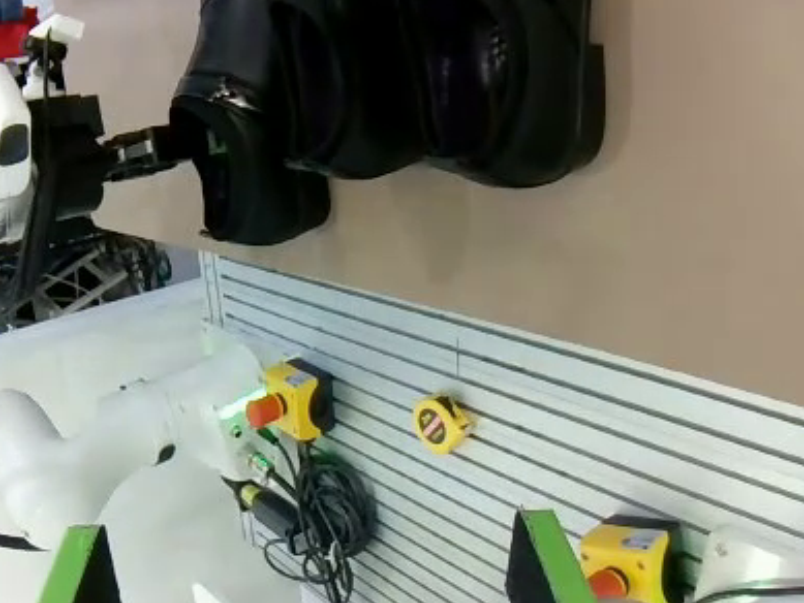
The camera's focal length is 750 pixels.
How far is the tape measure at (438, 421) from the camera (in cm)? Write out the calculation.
Physical size ≈ 6.2 cm
Opposite edges: (419, 402), (460, 443)
Size in pixels = √((460 - 419)² + (443 - 402)²) = 58 px
Depth = focal length × physical size / size in pixels = 750 × 6.2 / 58 = 80.2 cm
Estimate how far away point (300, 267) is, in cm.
66.9
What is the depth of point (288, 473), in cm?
102.3
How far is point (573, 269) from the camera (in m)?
0.432
